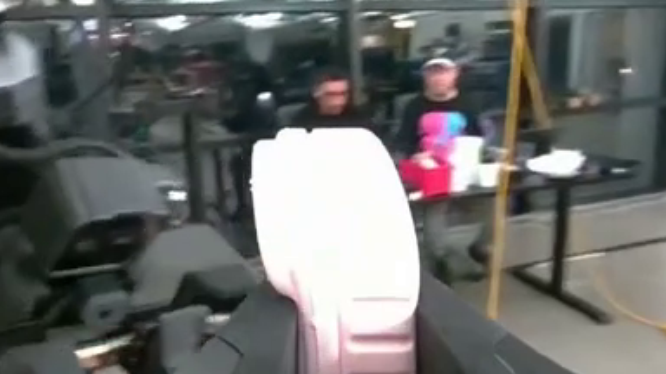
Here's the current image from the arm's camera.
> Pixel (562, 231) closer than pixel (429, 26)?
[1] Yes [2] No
[1] Yes
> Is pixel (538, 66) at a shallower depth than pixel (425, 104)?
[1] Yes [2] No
[2] No
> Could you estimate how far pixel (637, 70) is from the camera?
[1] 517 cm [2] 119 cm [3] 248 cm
[1] 517 cm
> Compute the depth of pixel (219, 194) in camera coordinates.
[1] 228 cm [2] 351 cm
[2] 351 cm
